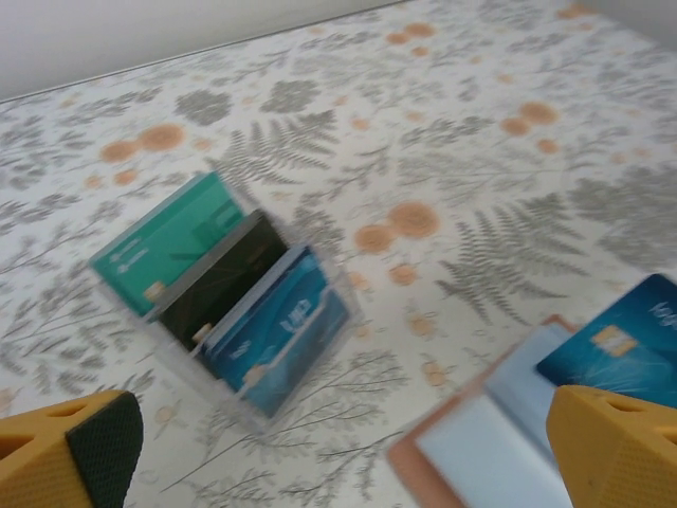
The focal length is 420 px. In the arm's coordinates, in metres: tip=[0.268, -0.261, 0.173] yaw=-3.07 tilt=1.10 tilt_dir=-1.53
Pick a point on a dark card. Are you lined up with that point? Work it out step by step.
Dark card: at (217, 286)
Spot straight below the gripper: (330, 504)
Error right in the picture ≈ -0.066 m
Error up in the picture ≈ 0.103 m
Picture right, in the arm's axes = (cos(yaw), sin(yaw)) = (cos(-3.07), sin(-3.07)) = (-0.997, -0.072)
Picture up, in the arm's axes = (-sin(yaw), cos(yaw)) = (0.072, -0.997)
Move = error right * picture right + error up * picture up = -0.066 * (-0.997, -0.072) + 0.103 * (0.072, -0.997) = (0.073, -0.098) m
New position = tip + move = (0.268, -0.261) + (0.073, -0.098) = (0.341, -0.359) m
Distance to move = sqrt(0.073^2 + (-0.098)^2) = 0.122 m
Lined up (within 0.02 m)? 0.122 >= 0.02, so no
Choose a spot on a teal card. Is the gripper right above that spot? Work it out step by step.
Teal card: at (169, 243)
Spot straight below the gripper: (330, 504)
Error right in the picture ≈ -0.094 m
Error up in the picture ≈ 0.124 m
Picture right, in the arm's axes = (cos(yaw), sin(yaw)) = (cos(-3.07), sin(-3.07)) = (-0.997, -0.072)
Picture up, in the arm's axes = (-sin(yaw), cos(yaw)) = (0.072, -0.997)
Move = error right * picture right + error up * picture up = -0.094 * (-0.997, -0.072) + 0.124 * (0.072, -0.997) = (0.103, -0.117) m
New position = tip + move = (0.268, -0.261) + (0.103, -0.117) = (0.371, -0.378) m
Distance to move = sqrt(0.103^2 + (-0.117)^2) = 0.156 m
Lined up (within 0.02 m)? 0.156 >= 0.02, so no
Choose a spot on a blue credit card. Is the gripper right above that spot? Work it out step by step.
Blue credit card: at (624, 344)
Spot straight below the gripper: (330, 504)
Error right in the picture ≈ 0.095 m
Error up in the picture ≈ 0.030 m
Picture right, in the arm's axes = (cos(yaw), sin(yaw)) = (cos(-3.07), sin(-3.07)) = (-0.997, -0.072)
Picture up, in the arm's axes = (-sin(yaw), cos(yaw)) = (0.072, -0.997)
Move = error right * picture right + error up * picture up = 0.095 * (-0.997, -0.072) + 0.030 * (0.072, -0.997) = (-0.093, -0.037) m
New position = tip + move = (0.268, -0.261) + (-0.093, -0.037) = (0.175, -0.298) m
Distance to move = sqrt((-0.093)^2 + (-0.037)^2) = 0.100 m
Lined up (within 0.02 m)? 0.100 >= 0.02, so no
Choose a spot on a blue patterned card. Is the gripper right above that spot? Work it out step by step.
Blue patterned card: at (277, 330)
Spot straight below the gripper: (330, 504)
Error right in the picture ≈ -0.031 m
Error up in the picture ≈ 0.084 m
Picture right, in the arm's axes = (cos(yaw), sin(yaw)) = (cos(-3.07), sin(-3.07)) = (-0.997, -0.072)
Picture up, in the arm's axes = (-sin(yaw), cos(yaw)) = (0.072, -0.997)
Move = error right * picture right + error up * picture up = -0.031 * (-0.997, -0.072) + 0.084 * (0.072, -0.997) = (0.037, -0.082) m
New position = tip + move = (0.268, -0.261) + (0.037, -0.082) = (0.305, -0.343) m
Distance to move = sqrt(0.037^2 + (-0.082)^2) = 0.090 m
Lined up (within 0.02 m)? 0.090 >= 0.02, so no
